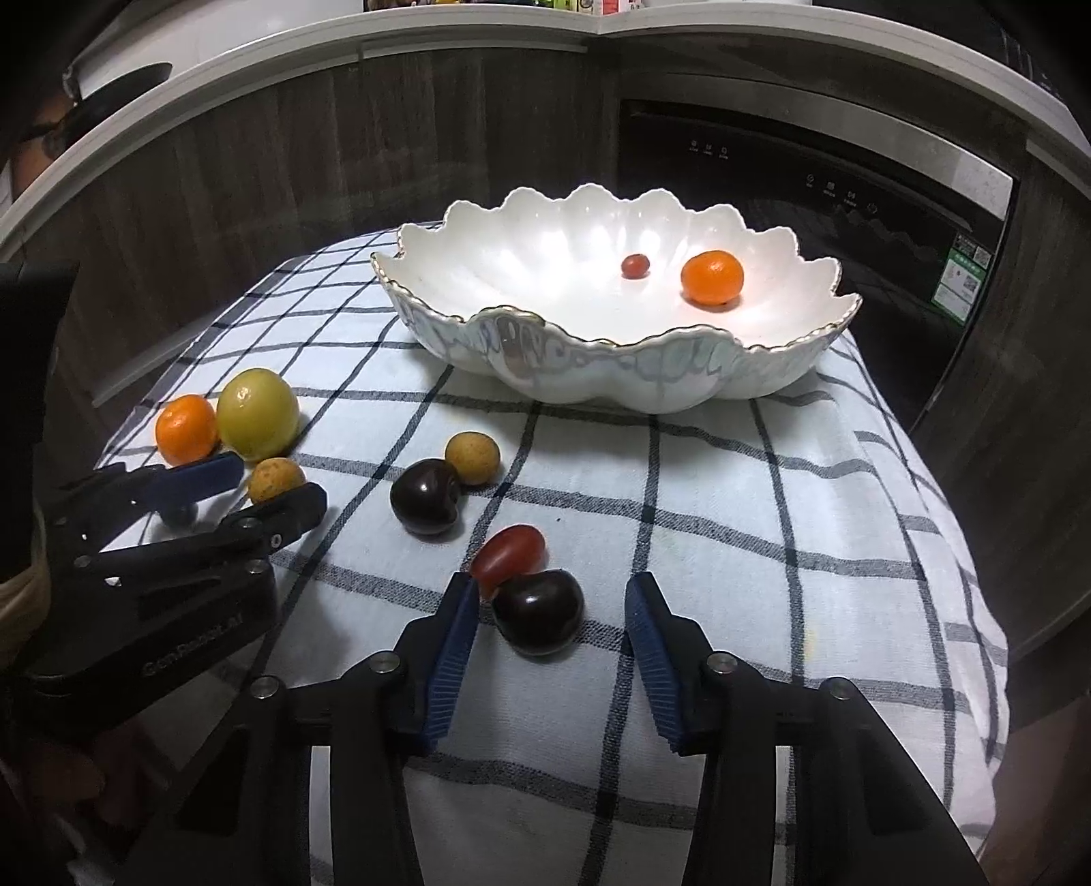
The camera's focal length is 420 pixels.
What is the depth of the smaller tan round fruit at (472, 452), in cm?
17.2
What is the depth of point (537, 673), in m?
0.122
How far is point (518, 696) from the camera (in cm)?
11.6
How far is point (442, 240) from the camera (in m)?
0.265
